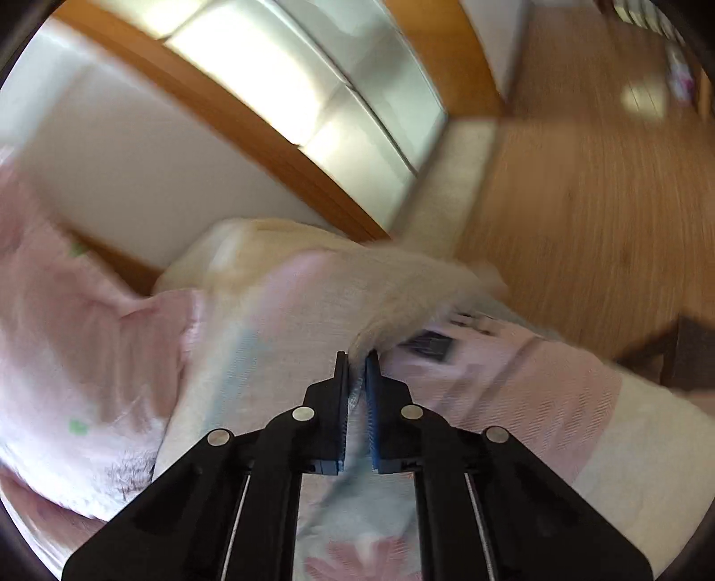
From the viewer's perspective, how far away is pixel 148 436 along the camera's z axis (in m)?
0.203

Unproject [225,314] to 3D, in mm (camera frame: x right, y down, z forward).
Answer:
(-122, 21, 237)

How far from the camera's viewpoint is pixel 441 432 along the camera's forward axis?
6.6cm

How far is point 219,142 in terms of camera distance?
1.213ft

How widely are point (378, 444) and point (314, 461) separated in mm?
19

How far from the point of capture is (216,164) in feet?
1.251

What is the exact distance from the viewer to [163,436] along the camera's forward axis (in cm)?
21.6

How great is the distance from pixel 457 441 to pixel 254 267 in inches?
8.98

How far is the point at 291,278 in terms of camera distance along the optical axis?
0.207m

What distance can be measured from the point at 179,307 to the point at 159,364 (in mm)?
69

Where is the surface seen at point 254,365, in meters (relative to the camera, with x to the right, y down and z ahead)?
(-0.079, 0.056, 0.198)

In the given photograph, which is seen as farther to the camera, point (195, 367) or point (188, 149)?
point (188, 149)

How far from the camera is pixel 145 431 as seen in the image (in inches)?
7.91

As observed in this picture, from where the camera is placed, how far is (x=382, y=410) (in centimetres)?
8.3

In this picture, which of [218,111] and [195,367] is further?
[218,111]

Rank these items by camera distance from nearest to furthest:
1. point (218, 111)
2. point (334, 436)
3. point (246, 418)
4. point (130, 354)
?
point (334, 436) → point (246, 418) → point (130, 354) → point (218, 111)

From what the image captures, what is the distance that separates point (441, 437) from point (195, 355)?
0.855ft

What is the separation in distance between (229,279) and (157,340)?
0.358ft

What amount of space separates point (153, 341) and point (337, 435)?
10.55 inches

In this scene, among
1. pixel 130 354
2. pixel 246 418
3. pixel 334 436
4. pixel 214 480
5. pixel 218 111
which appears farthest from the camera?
pixel 218 111

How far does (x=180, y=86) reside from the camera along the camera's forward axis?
273mm

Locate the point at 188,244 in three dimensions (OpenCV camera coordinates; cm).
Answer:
(-27.7, -7.9, 39.0)
